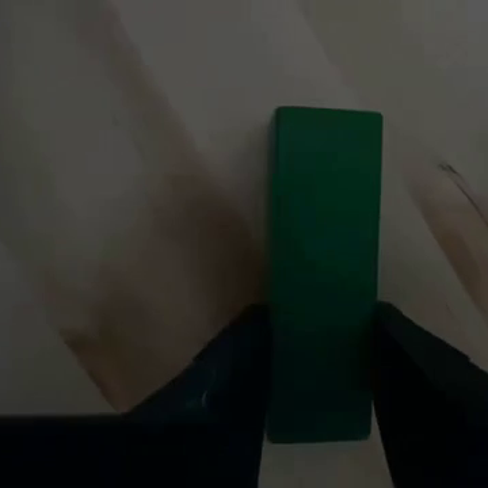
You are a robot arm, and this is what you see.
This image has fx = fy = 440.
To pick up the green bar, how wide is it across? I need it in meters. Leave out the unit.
0.023

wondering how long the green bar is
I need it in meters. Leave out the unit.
0.071

